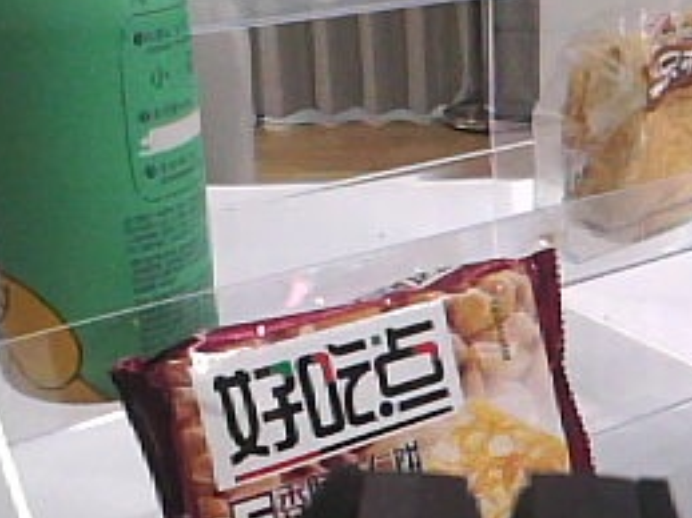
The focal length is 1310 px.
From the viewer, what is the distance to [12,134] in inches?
14.43

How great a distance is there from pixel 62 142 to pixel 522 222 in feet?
0.520

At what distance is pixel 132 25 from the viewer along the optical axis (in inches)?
14.18

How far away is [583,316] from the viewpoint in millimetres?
690

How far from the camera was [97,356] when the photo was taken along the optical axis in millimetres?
381

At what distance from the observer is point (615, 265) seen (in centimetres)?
47.3

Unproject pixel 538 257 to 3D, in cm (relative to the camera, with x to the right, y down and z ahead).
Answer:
(6.2, 0.0, 41.7)

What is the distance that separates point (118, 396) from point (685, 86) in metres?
0.231

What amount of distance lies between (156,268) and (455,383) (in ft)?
0.304

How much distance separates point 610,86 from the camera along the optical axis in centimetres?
47.1

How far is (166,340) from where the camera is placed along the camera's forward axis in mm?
383

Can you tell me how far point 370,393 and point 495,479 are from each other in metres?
0.051

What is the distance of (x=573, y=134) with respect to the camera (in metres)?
0.487

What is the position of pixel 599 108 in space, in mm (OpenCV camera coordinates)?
(93, -56, 474)

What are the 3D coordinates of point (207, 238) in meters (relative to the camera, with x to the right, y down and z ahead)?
(-0.041, -0.006, 0.403)

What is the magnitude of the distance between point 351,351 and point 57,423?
8.7cm

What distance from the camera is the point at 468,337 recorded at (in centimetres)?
39.1
